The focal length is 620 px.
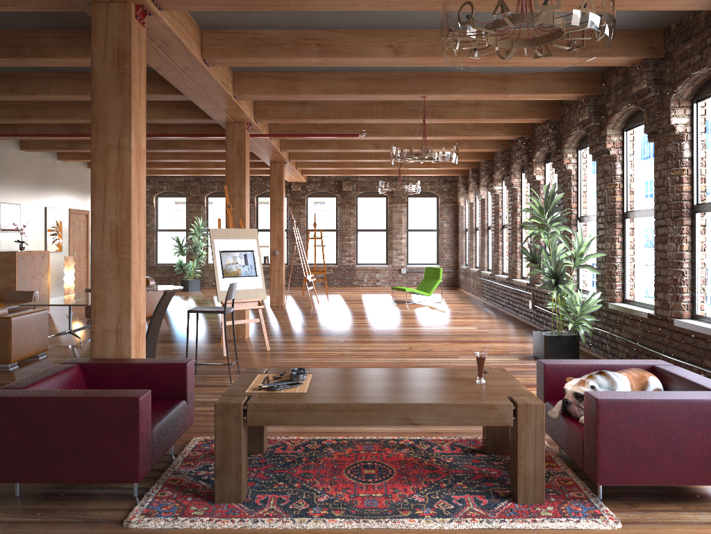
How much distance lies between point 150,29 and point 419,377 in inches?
134

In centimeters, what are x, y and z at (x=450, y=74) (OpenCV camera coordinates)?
(112, -193, 724)

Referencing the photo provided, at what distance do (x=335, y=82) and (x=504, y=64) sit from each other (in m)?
4.13

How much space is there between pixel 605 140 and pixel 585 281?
2098 mm

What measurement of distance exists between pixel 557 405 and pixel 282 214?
9914 millimetres

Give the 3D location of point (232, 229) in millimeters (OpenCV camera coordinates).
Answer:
(-1591, -113, 7983)

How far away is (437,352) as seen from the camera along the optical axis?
304 inches

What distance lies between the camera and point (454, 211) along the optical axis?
17940 mm

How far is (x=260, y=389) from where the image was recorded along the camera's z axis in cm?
350

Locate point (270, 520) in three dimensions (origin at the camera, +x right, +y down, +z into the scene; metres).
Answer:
(-0.42, 1.40, 3.06)

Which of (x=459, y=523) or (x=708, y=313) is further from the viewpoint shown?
(x=708, y=313)

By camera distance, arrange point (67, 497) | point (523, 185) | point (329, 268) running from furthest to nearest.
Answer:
point (329, 268), point (523, 185), point (67, 497)

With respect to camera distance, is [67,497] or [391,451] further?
[391,451]

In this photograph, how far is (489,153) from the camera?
13103 millimetres

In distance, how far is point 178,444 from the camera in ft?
14.0

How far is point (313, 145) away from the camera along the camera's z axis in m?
11.6

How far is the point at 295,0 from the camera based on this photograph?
4.39 meters

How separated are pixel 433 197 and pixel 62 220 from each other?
32.5 ft

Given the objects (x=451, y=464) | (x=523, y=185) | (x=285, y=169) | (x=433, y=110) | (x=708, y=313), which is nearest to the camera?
(x=451, y=464)

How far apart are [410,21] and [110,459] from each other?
429 centimetres

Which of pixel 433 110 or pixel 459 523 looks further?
pixel 433 110

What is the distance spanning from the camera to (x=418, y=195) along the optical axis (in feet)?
59.4

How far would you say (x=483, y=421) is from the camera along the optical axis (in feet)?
10.7
